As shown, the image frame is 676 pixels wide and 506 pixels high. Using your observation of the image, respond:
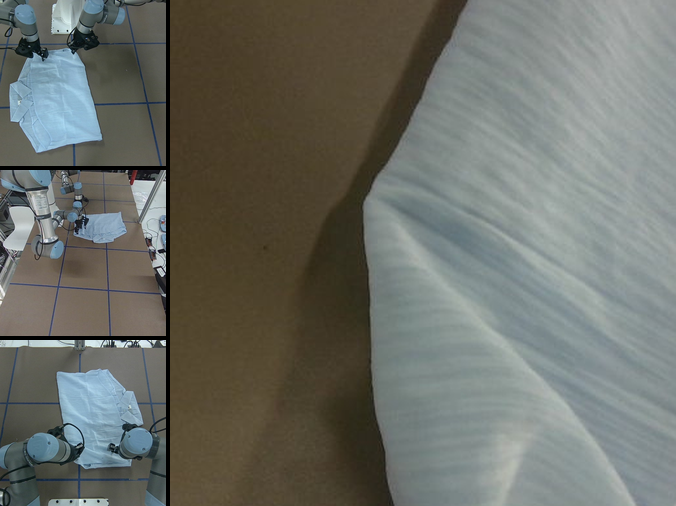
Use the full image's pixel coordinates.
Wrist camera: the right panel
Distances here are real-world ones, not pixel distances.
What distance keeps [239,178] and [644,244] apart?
0.13m

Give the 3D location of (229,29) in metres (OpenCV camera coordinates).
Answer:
(-0.051, -0.059, 0.160)

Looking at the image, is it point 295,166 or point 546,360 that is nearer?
point 295,166

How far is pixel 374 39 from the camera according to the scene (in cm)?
17.1

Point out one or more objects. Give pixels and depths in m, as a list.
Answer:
- fabric (626, 203): 0.197 m

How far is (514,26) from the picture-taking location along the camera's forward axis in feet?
0.59

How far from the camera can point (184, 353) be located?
16.5 centimetres

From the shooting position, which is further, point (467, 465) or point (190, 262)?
point (190, 262)

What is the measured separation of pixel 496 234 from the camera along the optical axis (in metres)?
0.18

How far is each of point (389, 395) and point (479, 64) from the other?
9.8 cm

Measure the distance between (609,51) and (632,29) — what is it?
0.01 m

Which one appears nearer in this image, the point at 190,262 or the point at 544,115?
the point at 190,262

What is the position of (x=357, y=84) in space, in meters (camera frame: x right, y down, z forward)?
(-0.019, -0.047, 0.171)

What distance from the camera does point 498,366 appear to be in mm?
150

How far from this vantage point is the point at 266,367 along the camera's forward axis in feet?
0.56

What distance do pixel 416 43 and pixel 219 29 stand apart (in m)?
0.05

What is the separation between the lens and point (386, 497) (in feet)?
0.61

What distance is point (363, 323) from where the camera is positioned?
178mm
